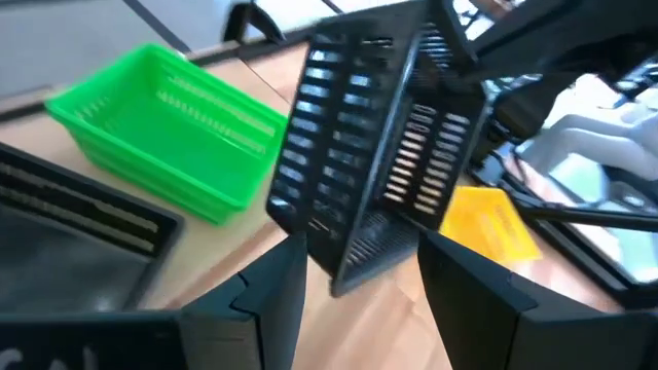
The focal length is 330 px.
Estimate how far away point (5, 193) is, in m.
0.229
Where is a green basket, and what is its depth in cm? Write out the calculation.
Location: (168, 127)
Edge pixels: (132, 181), (197, 68)
Size in pixels = sqrt((197 - 132)^2 + (181 - 68)^2) = 130 px
Actual size ≈ 11.7 cm
Depth = focal length * actual size / size in pixels = 330 * 11.7 / 130 = 29.7 cm
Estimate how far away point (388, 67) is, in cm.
10.8
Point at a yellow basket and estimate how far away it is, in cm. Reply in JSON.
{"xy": [483, 224], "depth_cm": 50.5}
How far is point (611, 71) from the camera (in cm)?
15.6
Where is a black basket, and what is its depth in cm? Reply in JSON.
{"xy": [387, 112], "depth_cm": 10.7}
